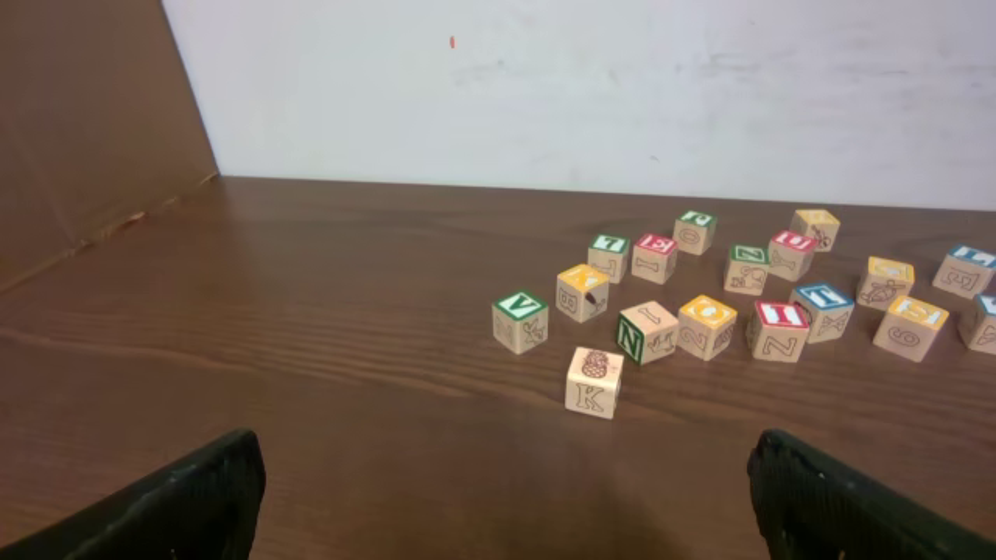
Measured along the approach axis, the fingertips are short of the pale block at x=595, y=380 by 17.3 centimetres.
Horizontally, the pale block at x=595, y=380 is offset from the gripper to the right.
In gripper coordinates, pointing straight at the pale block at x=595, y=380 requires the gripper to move down.
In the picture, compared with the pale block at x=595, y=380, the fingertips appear lower.
